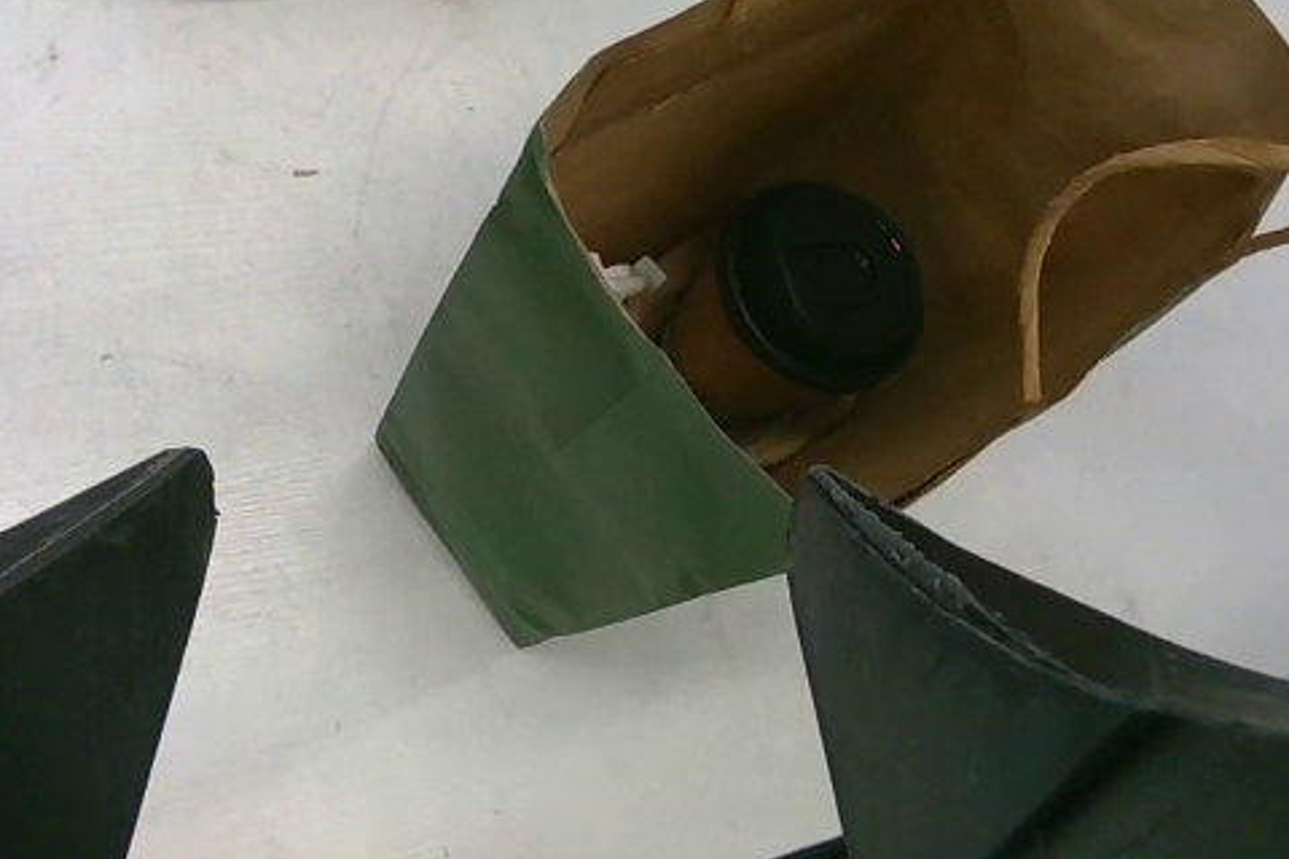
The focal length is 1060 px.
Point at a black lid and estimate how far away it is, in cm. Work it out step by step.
Location: (820, 275)
Endpoints: (745, 207), (899, 361)
Apparent size = √((899 − 745)² + (361 − 207)²) = 218 px
Physical size ≈ 8.2 cm
Depth = focal length × physical size ÷ apparent size = 1060 × 8.2 ÷ 218 = 39.9 cm
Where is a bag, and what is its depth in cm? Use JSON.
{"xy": [946, 65], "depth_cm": 36.8}
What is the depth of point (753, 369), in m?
0.411
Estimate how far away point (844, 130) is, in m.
0.417
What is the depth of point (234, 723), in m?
0.417
